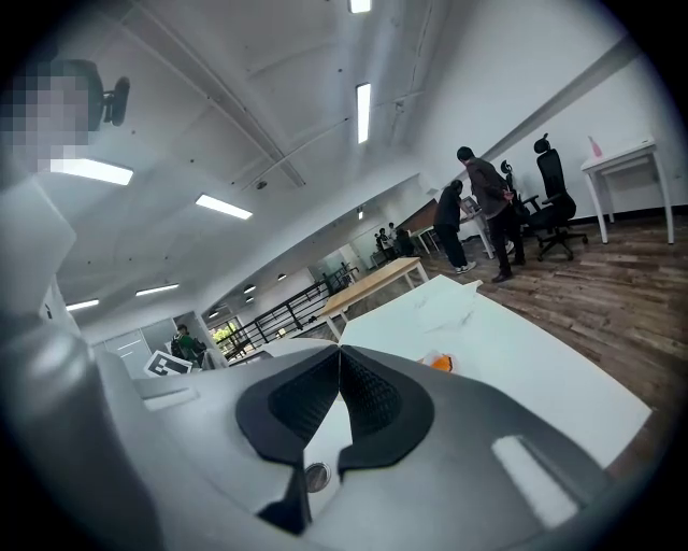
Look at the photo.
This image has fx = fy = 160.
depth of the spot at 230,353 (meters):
3.96
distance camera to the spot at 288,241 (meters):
3.53
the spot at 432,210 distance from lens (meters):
3.69
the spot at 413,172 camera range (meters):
3.08
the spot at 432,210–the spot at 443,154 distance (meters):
1.60
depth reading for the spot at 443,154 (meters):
2.28
